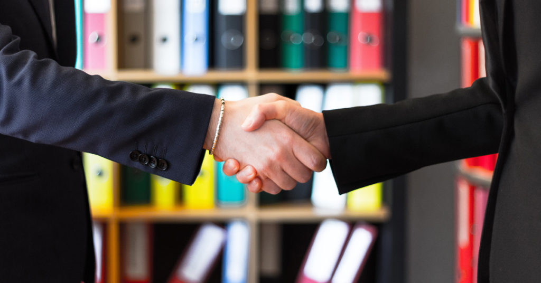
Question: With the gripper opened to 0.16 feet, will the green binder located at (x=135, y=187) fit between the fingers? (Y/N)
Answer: N

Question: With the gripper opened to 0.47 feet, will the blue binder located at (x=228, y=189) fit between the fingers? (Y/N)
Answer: Y

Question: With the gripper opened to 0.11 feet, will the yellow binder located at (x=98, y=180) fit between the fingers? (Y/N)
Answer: N

